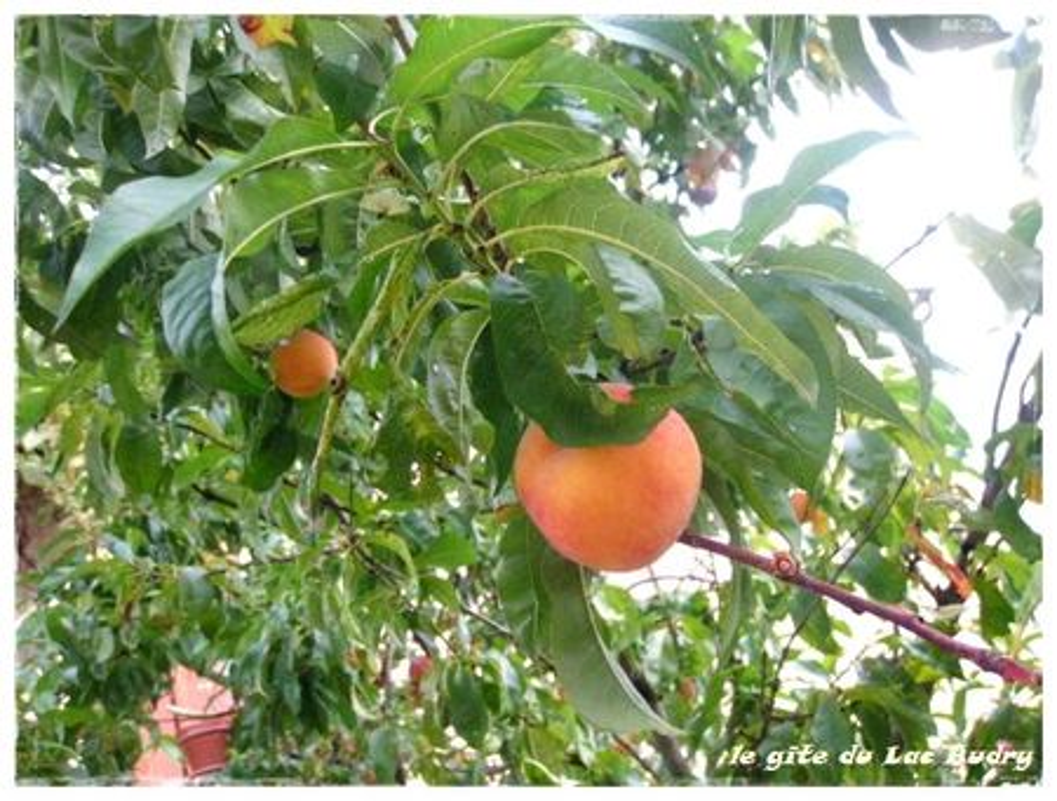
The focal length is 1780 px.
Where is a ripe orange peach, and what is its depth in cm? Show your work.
Pixel: (611, 492)
Edge pixels: (522, 501), (701, 480)
Size in the image = sqrt((701 - 522)^2 + (501 - 480)^2) = 180 px
Actual size: about 6.7 cm
Depth = focal length * actual size / size in the image = 1780 * 6.7 / 180 = 66.3 cm
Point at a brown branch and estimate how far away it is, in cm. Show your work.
Pixel: (867, 607)
Edge pixels: (684, 536), (1041, 682)
Size in the image = sqrt((1041 - 684)^2 + (682 - 536)^2) = 386 px
Actual size: about 17.0 cm
Depth = focal length * actual size / size in the image = 1780 * 17.0 / 386 = 78.4 cm
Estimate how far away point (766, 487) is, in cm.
74.2
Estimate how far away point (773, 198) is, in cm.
70.3
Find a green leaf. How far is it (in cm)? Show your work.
Pixel: (663, 261)
Edge pixels: (546, 198), (816, 381)
Size in the image = sqrt((816 - 546)^2 + (381 - 198)^2) = 326 px
Actual size: about 11.8 cm
Depth = focal length * actual size / size in the image = 1780 * 11.8 / 326 = 64.4 cm
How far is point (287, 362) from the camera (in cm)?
87.3
